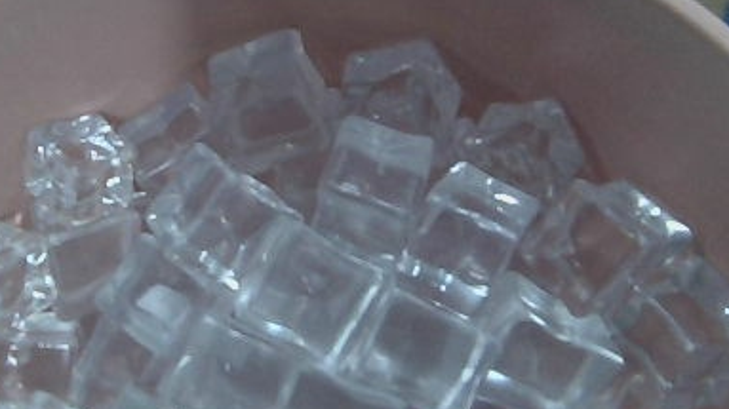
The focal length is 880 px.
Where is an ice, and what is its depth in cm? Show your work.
Pixel: (472, 223)
Opposite edges: (430, 297), (496, 179)
Size in pixels = sqrt((496 - 430)^2 + (297 - 179)^2) = 135 px
Physical size: about 3.0 cm
Depth = focal length * physical size / size in pixels = 880 * 3.0 / 135 = 19.6 cm
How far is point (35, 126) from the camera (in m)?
0.20
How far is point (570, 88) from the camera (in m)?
0.18
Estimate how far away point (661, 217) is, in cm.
18.6
